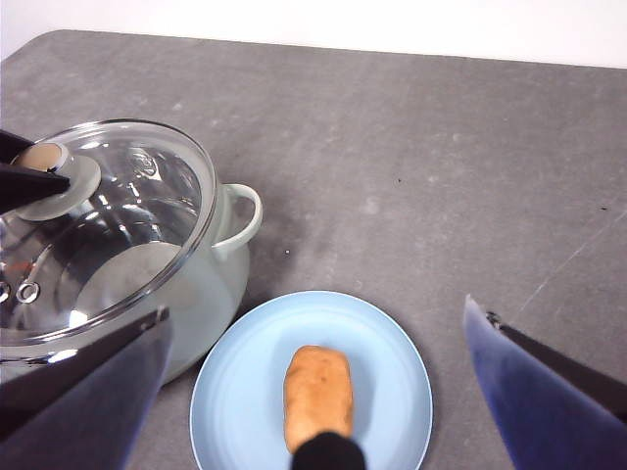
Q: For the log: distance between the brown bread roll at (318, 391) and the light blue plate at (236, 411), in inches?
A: 3.7 inches
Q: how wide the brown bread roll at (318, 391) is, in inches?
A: 2.0 inches
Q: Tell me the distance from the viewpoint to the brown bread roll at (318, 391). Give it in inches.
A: 13.3 inches
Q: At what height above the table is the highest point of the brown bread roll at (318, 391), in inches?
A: 2.4 inches
